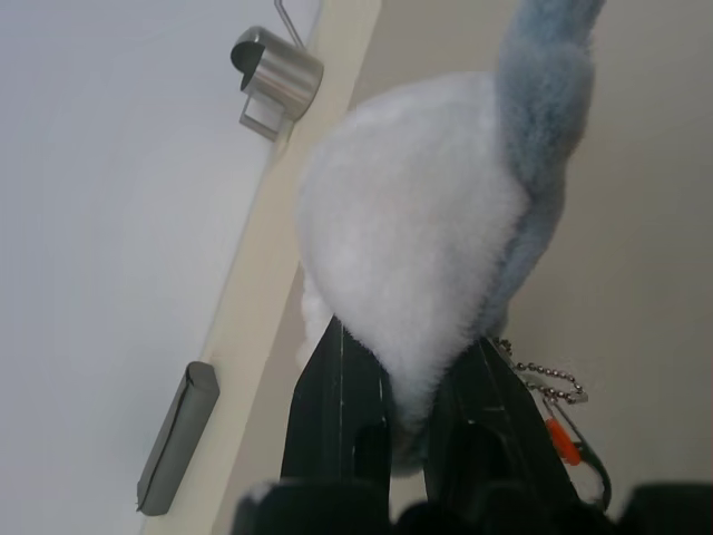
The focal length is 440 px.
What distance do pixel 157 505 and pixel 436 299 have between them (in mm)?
640

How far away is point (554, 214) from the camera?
6.4 centimetres

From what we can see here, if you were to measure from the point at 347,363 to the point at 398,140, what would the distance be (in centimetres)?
3.9

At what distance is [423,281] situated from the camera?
0.065m

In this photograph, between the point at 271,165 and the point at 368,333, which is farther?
the point at 271,165

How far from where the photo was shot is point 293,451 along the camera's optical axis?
0.060 m

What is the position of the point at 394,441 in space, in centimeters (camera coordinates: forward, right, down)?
(6.5, 0.6, 2.5)

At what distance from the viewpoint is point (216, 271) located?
2.308 feet

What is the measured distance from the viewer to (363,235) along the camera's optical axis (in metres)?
0.071

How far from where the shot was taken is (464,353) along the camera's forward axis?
66mm

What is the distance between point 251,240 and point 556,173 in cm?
63.4

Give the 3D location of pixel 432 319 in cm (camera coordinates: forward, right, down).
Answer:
(6.4, 1.2, 0.7)

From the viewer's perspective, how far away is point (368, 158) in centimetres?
7.8

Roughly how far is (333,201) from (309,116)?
0.569 meters

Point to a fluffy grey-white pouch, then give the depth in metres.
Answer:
(429, 223), 0.066 metres

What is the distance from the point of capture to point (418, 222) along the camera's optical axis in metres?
0.066

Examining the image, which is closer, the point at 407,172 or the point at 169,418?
the point at 407,172

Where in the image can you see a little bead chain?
[540,378]
